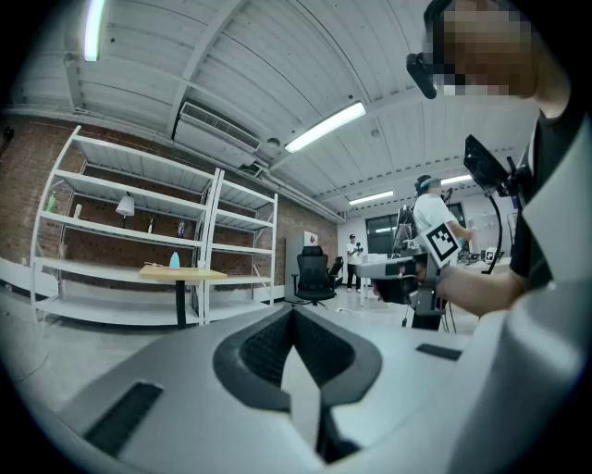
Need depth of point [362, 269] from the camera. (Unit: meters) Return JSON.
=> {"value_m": 0.22}
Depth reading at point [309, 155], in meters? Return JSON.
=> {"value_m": 2.50}
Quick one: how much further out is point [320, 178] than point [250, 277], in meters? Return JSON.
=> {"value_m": 1.20}
